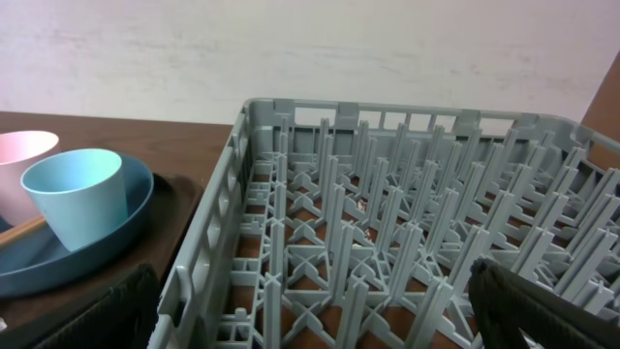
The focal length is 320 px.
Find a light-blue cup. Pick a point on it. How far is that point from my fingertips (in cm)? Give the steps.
Where the fingertips would meet: pixel (306, 288), depth ≈ 9.5 cm
Light-blue cup: pixel (63, 183), depth ≈ 30.1 cm
Forward = object depth - fingertip depth = 30.1 - 9.5 = 20.6 cm
Right of the fingertips ≈ -23.5 cm
Down from the fingertips ≈ -2.5 cm
Distance = √(forward² + right² + down²) = √(20.6² + (-23.5)² + (-2.5)²) = 31.4 cm
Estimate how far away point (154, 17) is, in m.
0.517
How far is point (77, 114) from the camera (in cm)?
60.3
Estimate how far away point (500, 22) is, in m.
0.516
